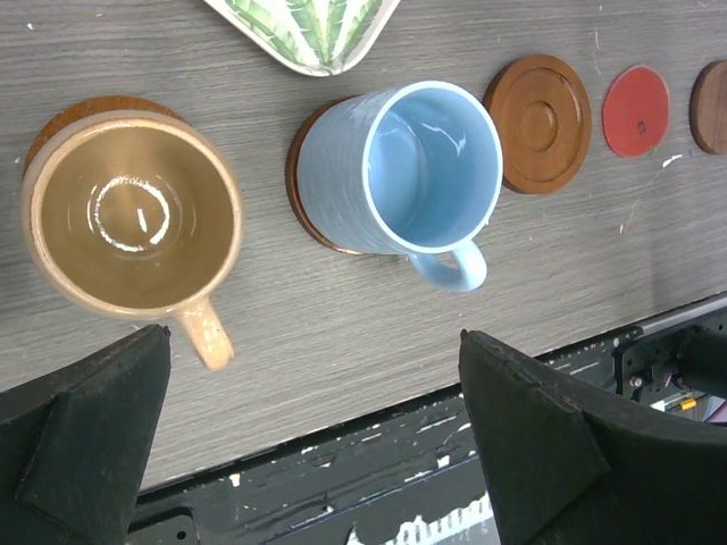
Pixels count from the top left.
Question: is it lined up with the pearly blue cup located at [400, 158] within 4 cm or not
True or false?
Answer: false

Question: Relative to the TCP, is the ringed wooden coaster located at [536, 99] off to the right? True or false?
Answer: true

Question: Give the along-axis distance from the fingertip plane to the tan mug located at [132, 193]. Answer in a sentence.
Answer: Along the tool axis, the tan mug sits beyond the tool tip by 13.1 cm.

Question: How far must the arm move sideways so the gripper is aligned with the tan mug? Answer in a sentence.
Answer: The lateral shift required before the jaws line up with the tan mug is 10.4 cm to the left.

